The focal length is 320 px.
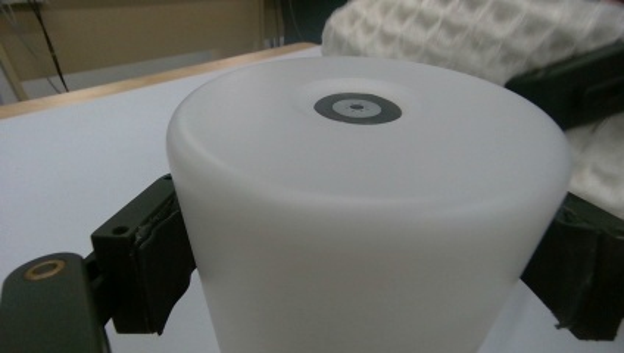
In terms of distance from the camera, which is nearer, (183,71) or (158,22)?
(183,71)

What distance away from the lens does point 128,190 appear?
0.750 feet

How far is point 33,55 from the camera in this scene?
3.937 ft

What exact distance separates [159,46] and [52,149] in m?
1.430

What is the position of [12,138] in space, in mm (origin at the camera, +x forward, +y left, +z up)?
(273, 258, 33)

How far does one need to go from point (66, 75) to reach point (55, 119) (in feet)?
4.243

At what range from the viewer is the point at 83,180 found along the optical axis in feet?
0.769

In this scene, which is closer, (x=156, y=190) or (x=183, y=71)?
(x=156, y=190)

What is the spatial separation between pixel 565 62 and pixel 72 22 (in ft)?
5.257

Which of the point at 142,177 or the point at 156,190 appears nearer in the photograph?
the point at 156,190

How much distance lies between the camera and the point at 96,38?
1300mm

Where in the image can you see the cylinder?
(368, 183)

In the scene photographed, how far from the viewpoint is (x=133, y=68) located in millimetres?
1445

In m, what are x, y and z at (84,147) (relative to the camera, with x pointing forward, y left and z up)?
(0.269, 0.193, 0.025)

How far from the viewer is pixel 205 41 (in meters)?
1.603

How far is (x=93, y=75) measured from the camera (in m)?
1.355

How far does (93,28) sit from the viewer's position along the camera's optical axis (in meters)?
1.281

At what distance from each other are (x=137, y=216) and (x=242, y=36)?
185.3cm
